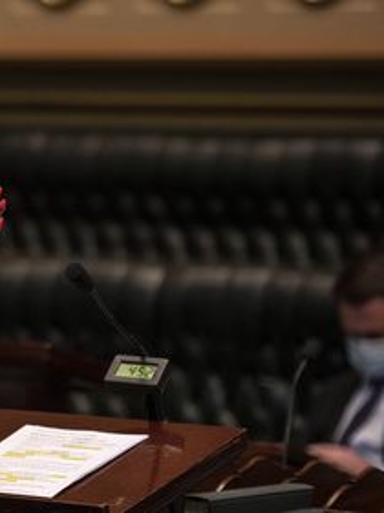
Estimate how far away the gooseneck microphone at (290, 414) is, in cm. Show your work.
Opposite edges: (316, 339), (282, 461)
Actual size parallel to the image plane ≈ 27.5 cm
Apparent size = √((316 - 282)² + (461 - 339)²) = 127 px
Focal length ≈ 3710 px
Depth = focal length · actual size / apparent size = 3710 · 27.5 / 127 = 803.3 cm
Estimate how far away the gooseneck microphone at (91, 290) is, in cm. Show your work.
Opposite edges: (67, 264), (151, 355)
Actual size parallel to the image plane ≈ 20.5 cm
Apparent size = √((151 - 67)² + (355 - 264)²) = 124 px
Depth = focal length · actual size / apparent size = 3710 · 20.5 / 124 = 613.3 cm
